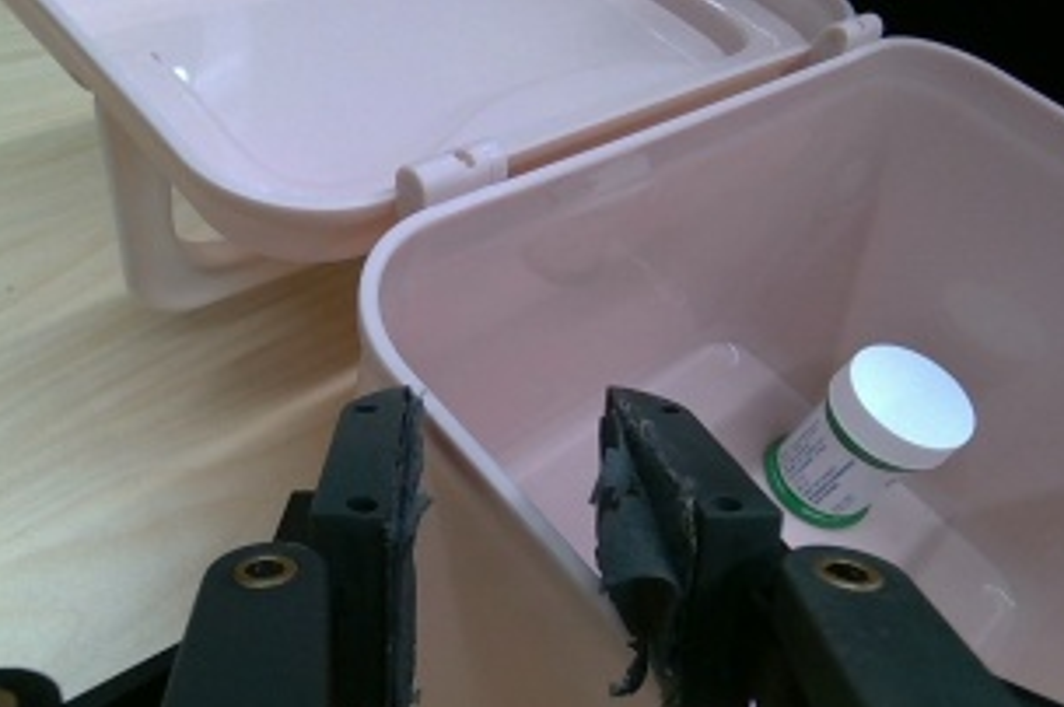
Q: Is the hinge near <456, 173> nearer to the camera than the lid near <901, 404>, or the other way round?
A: The hinge, it seems.
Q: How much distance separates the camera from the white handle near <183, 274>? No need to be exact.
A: The camera is 22 centimetres from the white handle near <183, 274>.
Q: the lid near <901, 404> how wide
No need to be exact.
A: My estimate is 4 centimetres.
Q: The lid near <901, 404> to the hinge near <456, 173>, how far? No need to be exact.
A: It comes to 18 centimetres.
